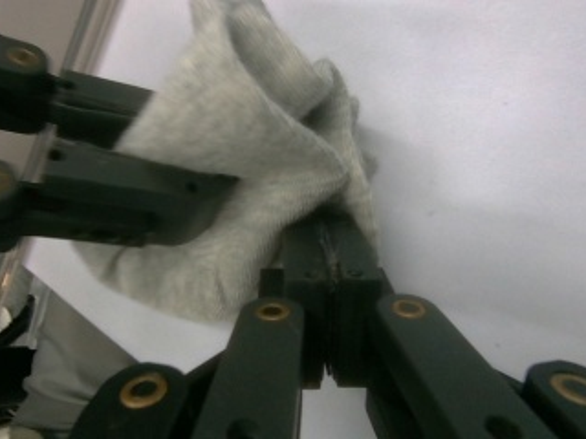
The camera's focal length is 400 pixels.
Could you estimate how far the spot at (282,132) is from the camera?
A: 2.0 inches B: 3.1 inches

B

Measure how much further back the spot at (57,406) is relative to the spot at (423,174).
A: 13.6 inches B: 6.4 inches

B

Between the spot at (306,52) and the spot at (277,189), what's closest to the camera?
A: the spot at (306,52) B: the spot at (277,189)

B

